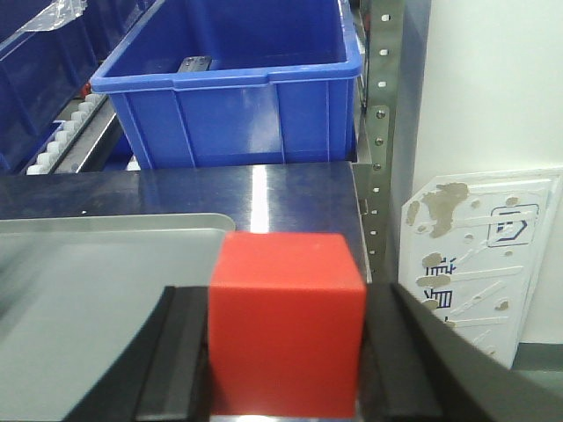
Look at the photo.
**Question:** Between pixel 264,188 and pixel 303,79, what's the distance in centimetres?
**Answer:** 14.5 cm.

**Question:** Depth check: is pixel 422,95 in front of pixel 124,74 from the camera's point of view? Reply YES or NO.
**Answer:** NO.

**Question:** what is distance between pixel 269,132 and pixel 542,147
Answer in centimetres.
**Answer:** 52.3 cm.

